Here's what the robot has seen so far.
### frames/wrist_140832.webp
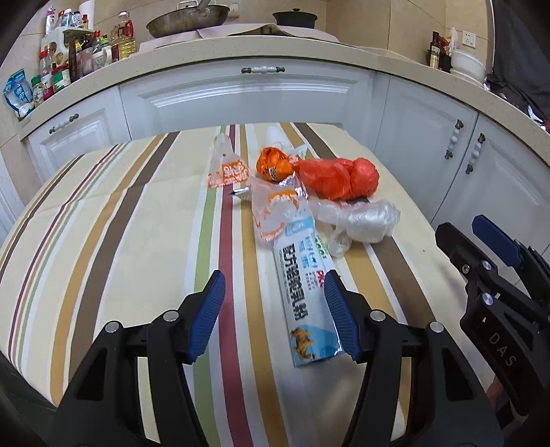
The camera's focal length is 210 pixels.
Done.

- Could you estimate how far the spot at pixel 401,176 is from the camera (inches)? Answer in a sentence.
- The spot at pixel 401,176 sits 24.8 inches from the camera.
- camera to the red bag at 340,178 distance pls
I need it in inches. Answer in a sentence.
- Relative to the camera, the red bag at 340,178 sits at a depth of 8.4 inches.
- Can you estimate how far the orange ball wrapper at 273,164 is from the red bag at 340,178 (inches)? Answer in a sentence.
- The estimated distance from the orange ball wrapper at 273,164 to the red bag at 340,178 is 3.1 inches.
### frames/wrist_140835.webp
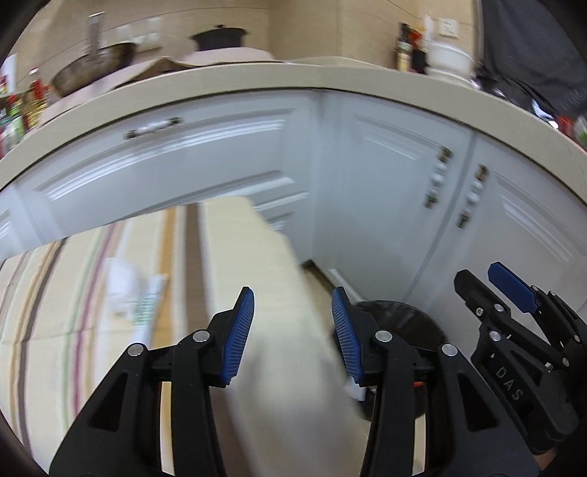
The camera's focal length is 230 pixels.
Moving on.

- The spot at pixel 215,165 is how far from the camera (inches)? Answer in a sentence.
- The spot at pixel 215,165 appears at a camera distance of 19.4 inches.
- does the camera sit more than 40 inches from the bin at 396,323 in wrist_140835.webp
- No.
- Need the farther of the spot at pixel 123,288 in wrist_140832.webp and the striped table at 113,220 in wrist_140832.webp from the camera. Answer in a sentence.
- Checking the spot at pixel 123,288 in wrist_140832.webp against the striped table at 113,220 in wrist_140832.webp, the farther from the camera turns out to be the striped table at 113,220 in wrist_140832.webp.
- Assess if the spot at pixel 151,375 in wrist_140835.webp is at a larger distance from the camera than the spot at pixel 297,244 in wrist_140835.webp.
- No.
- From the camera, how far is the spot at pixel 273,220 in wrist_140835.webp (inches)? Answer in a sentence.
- The distance between the camera and the spot at pixel 273,220 in wrist_140835.webp comes out to 27.5 inches.
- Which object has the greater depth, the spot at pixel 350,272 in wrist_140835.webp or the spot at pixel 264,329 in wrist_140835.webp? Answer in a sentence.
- Ranking the spot at pixel 350,272 in wrist_140835.webp and the spot at pixel 264,329 in wrist_140835.webp by depth, the farther comes out as the spot at pixel 350,272 in wrist_140835.webp.
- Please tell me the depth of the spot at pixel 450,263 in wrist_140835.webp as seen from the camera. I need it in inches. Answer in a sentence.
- The estimated depth of the spot at pixel 450,263 in wrist_140835.webp from the camera is 14.9 inches.
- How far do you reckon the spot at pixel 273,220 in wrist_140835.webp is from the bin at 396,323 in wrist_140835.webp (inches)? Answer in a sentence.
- The actual distance between the spot at pixel 273,220 in wrist_140835.webp and the bin at 396,323 in wrist_140835.webp is close to 18.0 inches.
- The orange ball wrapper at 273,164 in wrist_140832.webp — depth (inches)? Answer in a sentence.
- The camera depth at the orange ball wrapper at 273,164 in wrist_140832.webp is 9.4 inches.
